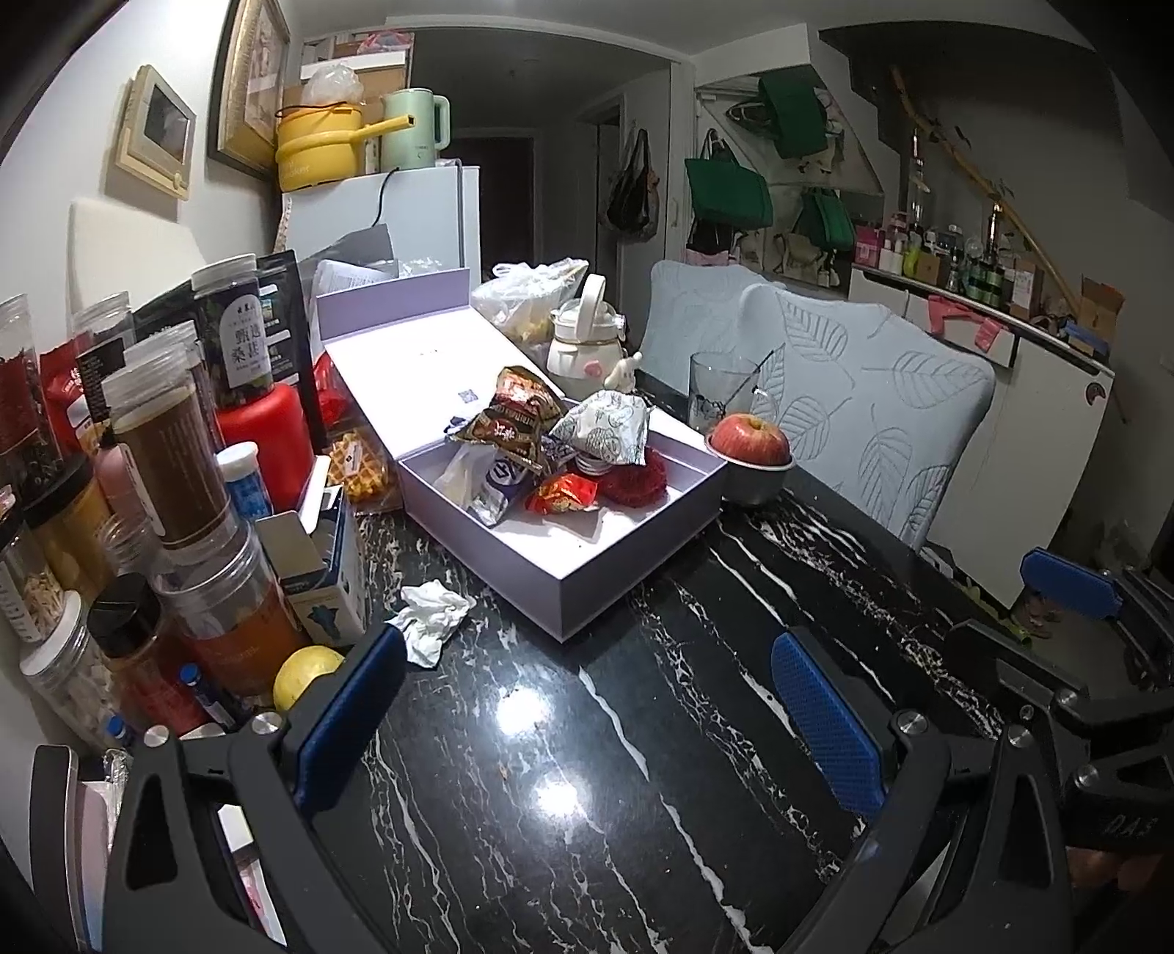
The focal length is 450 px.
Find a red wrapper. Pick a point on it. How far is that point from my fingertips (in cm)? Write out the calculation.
Where the fingertips would meet: pixel (584, 613), depth ≈ 13.1 cm
Red wrapper: pixel (560, 492), depth ≈ 39.5 cm
Forward = object depth - fingertip depth = 39.5 - 13.1 = 26.4 cm
Right of the fingertips ≈ -2.1 cm
Down from the fingertips ≈ -3.8 cm
Total distance = √(forward² + right² + down²) = √(26.4² + (-2.1)² + (-3.8)²) = 26.8 cm
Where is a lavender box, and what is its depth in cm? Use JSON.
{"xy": [588, 579], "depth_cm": 29.4}
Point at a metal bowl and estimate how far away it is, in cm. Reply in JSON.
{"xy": [751, 484], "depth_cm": 41.0}
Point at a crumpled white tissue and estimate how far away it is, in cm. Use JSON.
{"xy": [433, 620], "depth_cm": 28.9}
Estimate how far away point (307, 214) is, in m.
0.770
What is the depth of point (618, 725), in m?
0.246
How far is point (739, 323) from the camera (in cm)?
68.9
